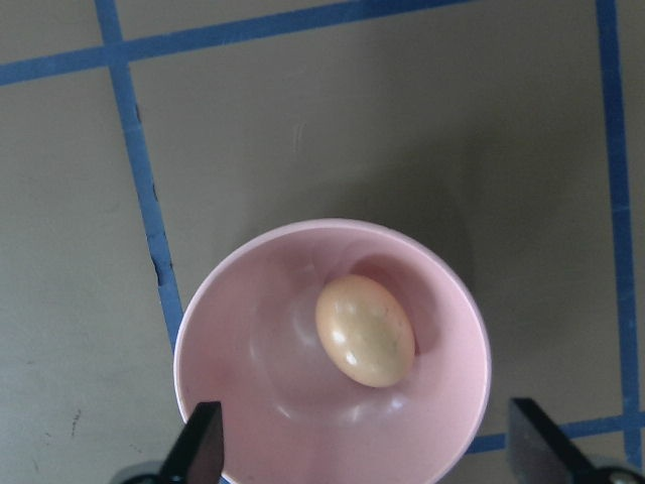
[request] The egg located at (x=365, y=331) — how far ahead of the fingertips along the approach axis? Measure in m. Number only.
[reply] 0.053
